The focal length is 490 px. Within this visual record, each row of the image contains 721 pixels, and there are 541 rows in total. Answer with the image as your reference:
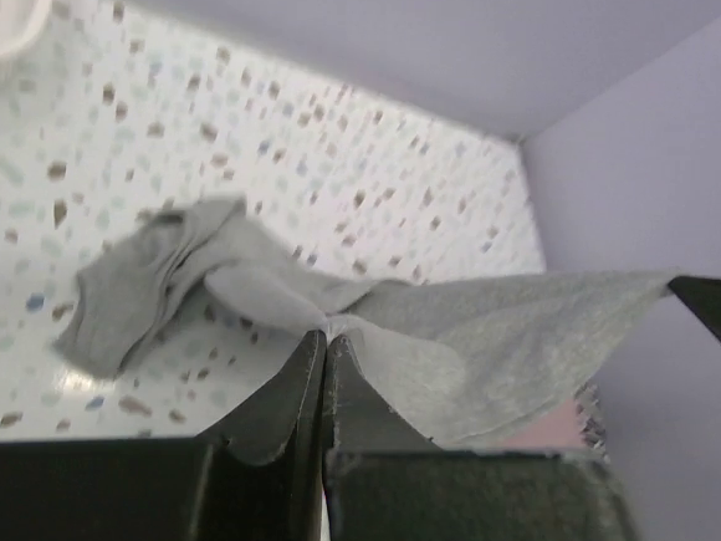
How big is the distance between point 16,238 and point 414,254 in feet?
1.566

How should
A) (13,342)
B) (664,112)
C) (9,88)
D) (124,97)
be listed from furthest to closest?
(664,112)
(124,97)
(9,88)
(13,342)

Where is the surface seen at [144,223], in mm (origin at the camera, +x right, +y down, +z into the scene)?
(-225, -49, 501)

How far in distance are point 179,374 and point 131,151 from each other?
24.6 centimetres

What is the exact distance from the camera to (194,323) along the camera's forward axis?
497 mm

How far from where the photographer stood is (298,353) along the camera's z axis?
123 millimetres

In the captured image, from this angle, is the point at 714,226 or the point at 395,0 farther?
the point at 714,226

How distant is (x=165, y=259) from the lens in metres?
0.480

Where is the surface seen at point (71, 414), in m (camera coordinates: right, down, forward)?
(-0.250, 0.124, 0.413)

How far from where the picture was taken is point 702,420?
690 millimetres

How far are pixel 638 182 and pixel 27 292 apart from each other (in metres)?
0.864

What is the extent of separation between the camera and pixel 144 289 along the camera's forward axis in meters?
0.470

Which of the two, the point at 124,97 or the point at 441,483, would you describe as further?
the point at 124,97

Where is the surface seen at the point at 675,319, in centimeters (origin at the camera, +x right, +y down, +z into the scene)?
(47.6, 7.3, 73.1)

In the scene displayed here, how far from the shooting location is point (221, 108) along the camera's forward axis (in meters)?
0.599

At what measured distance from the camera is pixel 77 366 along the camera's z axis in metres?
0.427

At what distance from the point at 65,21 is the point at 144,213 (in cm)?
23.6

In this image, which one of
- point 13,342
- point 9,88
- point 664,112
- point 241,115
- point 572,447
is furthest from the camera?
point 664,112

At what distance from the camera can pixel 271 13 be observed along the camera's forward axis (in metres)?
0.637

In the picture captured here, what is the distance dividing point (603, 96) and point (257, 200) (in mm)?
672

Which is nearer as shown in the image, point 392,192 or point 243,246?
point 243,246

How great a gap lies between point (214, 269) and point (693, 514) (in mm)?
738

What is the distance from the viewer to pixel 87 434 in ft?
1.361
